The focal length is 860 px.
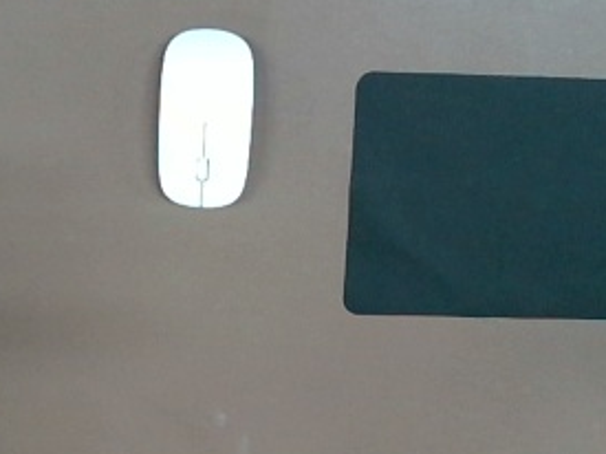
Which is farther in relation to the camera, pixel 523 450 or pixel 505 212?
pixel 523 450

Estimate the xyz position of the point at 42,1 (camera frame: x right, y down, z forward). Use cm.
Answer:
(-16.4, -14.2, 52.5)

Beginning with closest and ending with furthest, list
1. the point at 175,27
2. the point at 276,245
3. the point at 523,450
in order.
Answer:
the point at 175,27 → the point at 276,245 → the point at 523,450

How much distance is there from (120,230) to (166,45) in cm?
12.5

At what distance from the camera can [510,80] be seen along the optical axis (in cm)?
57.1

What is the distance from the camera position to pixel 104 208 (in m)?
0.557

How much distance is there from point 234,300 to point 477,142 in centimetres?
19.2

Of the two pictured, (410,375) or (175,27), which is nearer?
(175,27)

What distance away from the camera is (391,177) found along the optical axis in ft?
1.887

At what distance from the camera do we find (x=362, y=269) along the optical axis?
0.586 meters

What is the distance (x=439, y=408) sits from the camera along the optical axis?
615 millimetres

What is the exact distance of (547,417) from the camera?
0.627 metres

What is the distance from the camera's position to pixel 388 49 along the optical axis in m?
0.558

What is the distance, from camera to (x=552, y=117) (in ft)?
1.903

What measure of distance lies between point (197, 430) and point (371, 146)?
0.232 m

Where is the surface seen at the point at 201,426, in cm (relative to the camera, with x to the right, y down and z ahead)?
(-7.2, 14.1, 59.7)

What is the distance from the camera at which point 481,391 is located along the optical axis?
24.26 inches

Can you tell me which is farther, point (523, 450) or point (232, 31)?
point (523, 450)

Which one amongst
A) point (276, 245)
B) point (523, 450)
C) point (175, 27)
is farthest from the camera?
point (523, 450)

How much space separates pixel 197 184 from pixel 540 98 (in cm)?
23.0

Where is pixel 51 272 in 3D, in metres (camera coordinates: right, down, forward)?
(-0.170, 0.030, 0.561)

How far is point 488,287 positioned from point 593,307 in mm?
77

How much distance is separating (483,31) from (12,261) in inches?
13.47
